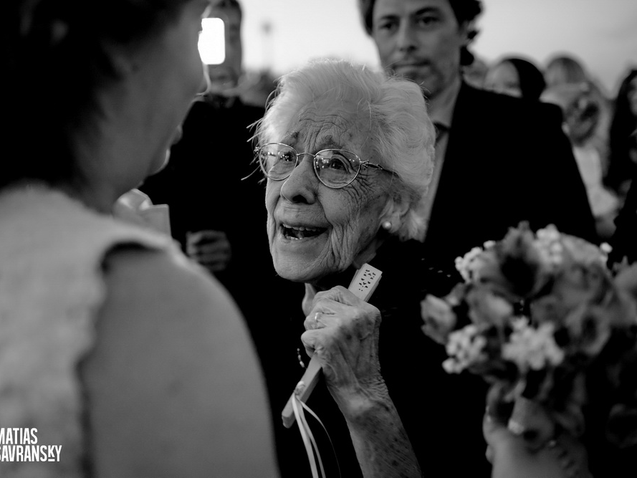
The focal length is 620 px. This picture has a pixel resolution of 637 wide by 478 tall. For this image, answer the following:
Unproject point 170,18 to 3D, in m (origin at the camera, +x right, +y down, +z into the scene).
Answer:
(-0.20, -0.29, 0.82)

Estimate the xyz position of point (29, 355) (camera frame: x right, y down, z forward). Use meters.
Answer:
(-0.33, 0.13, 0.70)

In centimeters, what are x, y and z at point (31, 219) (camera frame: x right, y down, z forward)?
(-35, -2, 76)

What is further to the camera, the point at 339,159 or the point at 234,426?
the point at 339,159

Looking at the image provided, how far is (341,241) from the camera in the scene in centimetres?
211

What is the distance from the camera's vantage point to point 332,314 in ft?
6.00

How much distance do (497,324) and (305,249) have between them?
110 cm

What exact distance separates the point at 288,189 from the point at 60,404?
4.87ft

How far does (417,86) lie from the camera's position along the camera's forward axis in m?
2.29

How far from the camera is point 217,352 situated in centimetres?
76

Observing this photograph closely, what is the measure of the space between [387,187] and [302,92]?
457mm

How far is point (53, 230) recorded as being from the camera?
75 centimetres

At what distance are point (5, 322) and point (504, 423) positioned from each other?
86 cm

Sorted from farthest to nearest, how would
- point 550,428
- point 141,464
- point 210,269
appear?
point 210,269 → point 550,428 → point 141,464

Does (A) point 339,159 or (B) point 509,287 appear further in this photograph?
(A) point 339,159

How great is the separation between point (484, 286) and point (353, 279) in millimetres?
872

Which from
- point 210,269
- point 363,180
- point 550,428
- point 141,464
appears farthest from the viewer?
point 210,269

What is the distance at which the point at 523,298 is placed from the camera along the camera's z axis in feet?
3.60

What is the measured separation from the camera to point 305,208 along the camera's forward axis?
2.13 meters

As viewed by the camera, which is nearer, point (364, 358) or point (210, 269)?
point (364, 358)

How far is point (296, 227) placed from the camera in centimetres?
214

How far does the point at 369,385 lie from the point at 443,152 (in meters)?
1.62

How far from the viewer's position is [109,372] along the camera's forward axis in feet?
2.38
